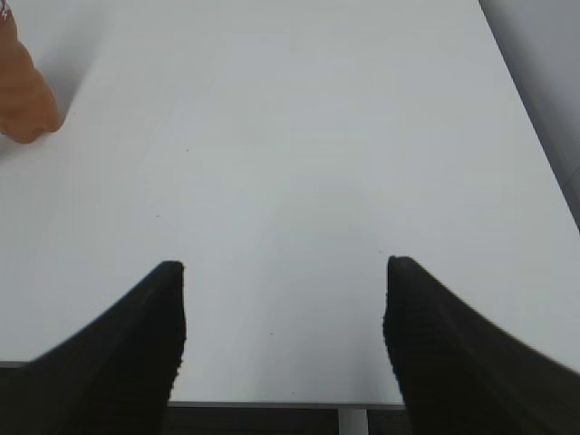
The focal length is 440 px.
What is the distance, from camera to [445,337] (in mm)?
83

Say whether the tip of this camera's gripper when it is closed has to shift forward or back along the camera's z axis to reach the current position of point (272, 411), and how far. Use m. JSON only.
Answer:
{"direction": "forward", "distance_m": 0.184}

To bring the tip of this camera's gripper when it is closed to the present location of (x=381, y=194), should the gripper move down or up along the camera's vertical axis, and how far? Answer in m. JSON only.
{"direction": "up", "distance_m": 0.031}

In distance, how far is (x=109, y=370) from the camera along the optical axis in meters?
0.072

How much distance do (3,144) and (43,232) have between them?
0.120 metres

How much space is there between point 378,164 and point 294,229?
0.364 ft

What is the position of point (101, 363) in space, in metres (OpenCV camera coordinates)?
(-0.031, 0.026, 0.073)

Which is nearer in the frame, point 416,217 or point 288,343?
point 288,343

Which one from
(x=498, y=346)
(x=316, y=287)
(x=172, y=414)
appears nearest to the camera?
(x=498, y=346)

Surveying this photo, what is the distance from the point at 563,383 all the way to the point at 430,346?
0.089 feet

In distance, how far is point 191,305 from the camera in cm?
33.7

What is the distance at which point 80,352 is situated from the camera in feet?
0.251

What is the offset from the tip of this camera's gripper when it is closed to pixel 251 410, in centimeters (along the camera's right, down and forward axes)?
(-2.7, 11.8, 18.4)

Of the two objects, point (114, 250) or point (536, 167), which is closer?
point (114, 250)

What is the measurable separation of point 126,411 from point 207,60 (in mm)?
481

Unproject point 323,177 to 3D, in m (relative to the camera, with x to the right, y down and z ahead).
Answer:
(0.029, -0.022, 0.415)

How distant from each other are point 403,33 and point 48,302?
0.479 m

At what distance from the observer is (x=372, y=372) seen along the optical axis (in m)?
0.313

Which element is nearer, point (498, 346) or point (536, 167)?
point (498, 346)

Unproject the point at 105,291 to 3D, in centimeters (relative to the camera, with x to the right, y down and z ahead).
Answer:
(-14.3, 6.9, 34.2)

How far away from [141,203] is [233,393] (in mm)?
181

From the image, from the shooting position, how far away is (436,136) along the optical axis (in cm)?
45.1

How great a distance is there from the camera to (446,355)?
83 mm

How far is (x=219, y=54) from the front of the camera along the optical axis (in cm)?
51.8

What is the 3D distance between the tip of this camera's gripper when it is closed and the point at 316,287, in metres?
0.233

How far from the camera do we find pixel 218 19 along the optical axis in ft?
1.837

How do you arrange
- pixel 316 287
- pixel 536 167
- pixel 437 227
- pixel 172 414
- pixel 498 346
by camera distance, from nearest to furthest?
1. pixel 498 346
2. pixel 172 414
3. pixel 316 287
4. pixel 437 227
5. pixel 536 167
